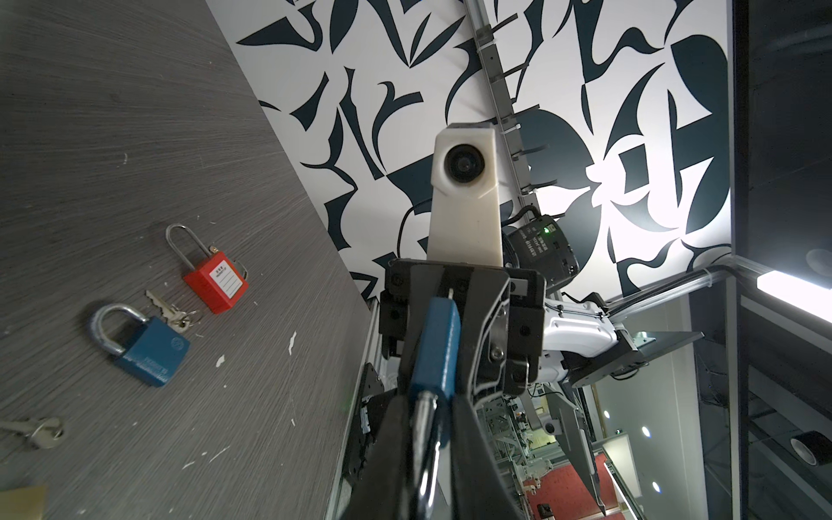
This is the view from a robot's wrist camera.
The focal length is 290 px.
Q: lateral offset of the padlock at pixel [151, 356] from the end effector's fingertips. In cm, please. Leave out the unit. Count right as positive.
-19.9

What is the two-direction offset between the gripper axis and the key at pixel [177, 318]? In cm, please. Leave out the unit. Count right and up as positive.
[-21.4, -7.6]

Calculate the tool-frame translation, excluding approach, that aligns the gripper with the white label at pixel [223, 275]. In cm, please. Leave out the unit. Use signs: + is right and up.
[-20.0, -6.5]

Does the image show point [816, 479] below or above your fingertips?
Below

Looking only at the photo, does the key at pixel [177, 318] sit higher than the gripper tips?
Yes

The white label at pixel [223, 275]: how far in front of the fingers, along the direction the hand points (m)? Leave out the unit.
0.190

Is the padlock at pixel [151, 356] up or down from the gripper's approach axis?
down

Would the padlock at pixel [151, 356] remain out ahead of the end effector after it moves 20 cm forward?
No

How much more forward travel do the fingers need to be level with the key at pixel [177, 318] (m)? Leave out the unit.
0.141

